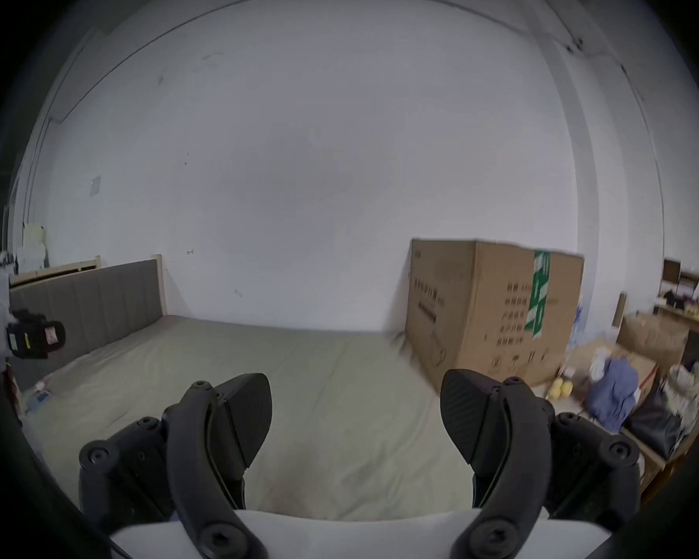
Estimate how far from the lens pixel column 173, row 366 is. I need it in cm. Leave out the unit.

63.9

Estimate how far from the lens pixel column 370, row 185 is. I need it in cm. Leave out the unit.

105.0

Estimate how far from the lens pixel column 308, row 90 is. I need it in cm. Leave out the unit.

94.0

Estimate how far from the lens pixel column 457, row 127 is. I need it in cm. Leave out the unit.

97.0

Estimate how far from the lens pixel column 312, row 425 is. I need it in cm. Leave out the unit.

50.2

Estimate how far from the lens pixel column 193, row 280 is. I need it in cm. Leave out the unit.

112.7

